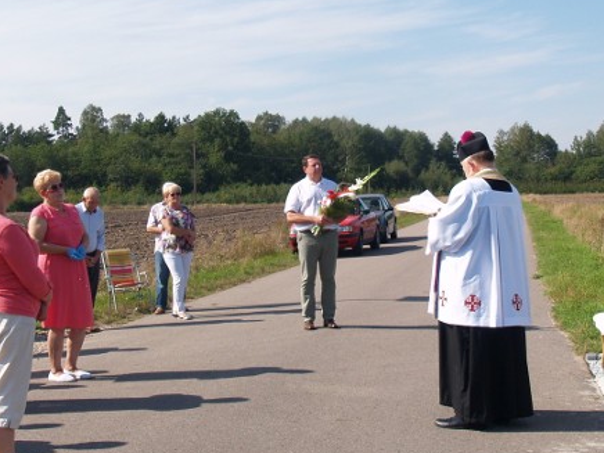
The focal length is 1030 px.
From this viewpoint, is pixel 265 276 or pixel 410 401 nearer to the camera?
pixel 410 401

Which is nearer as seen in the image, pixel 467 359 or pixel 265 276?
pixel 467 359

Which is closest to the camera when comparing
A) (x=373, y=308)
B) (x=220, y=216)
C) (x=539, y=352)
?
(x=539, y=352)

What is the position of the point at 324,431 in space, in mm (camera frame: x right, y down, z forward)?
(162, 1444, 7371)

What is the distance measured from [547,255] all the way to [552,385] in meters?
17.5

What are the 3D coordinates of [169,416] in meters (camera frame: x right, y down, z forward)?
(-1.02, 1.45, 8.02)

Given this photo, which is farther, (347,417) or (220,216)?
(220,216)

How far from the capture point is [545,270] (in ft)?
70.6

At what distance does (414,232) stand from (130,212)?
114 feet

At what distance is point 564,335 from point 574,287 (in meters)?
5.05

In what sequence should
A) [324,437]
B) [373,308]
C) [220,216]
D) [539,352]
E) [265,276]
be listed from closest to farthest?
[324,437]
[539,352]
[373,308]
[265,276]
[220,216]

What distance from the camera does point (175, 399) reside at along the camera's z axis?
8.63 m

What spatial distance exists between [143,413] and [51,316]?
1.63 m

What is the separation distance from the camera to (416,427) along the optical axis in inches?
295

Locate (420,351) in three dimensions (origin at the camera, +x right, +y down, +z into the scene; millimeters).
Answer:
(1253, 1313, 10963)

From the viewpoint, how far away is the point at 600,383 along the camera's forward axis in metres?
9.19

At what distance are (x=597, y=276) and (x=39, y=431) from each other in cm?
1351

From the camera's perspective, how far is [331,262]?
12.7 metres

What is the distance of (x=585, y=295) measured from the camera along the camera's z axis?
15.8 metres

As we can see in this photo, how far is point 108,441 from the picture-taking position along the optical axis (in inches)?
287

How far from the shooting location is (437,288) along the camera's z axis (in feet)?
24.9

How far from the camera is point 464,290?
7331mm

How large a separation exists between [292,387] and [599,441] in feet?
9.29
